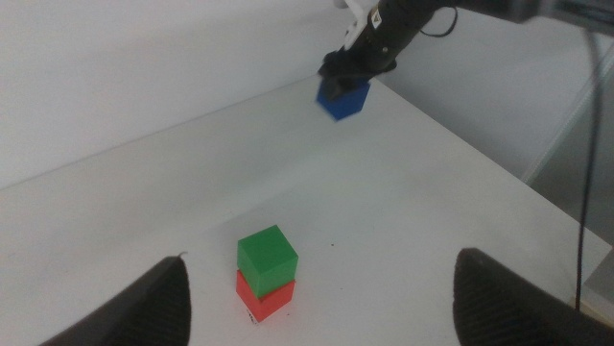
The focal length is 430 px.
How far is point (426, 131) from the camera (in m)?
0.83
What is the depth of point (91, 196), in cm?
64.4
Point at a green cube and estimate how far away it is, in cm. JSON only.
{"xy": [267, 260], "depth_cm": 46.3}
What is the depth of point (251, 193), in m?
0.68
